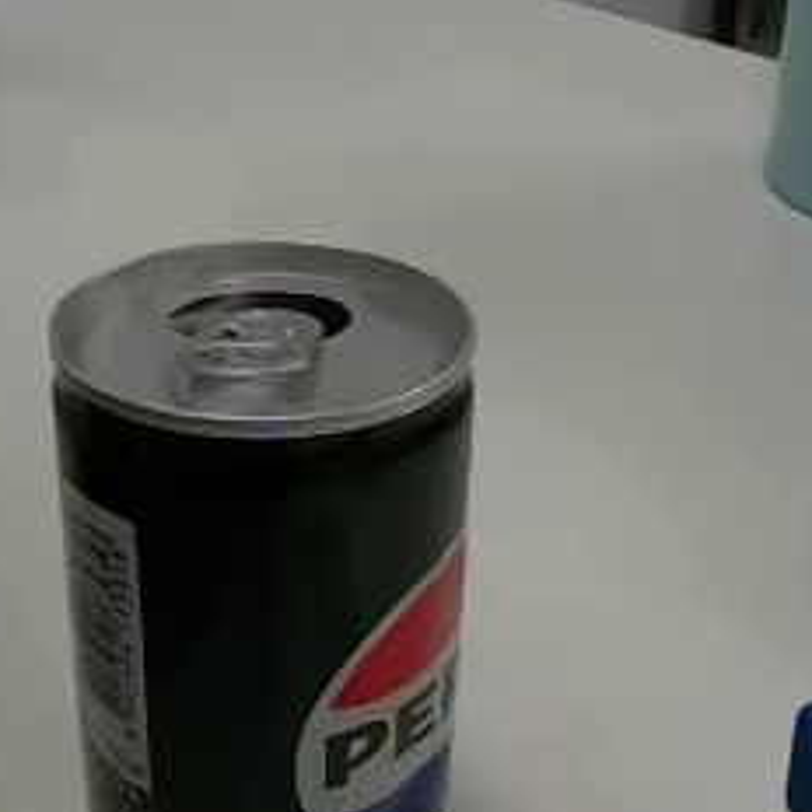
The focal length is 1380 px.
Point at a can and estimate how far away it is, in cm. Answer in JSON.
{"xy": [271, 642], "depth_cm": 15.8}
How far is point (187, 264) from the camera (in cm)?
19.0
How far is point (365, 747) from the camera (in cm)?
16.9
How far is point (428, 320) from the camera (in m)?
0.172
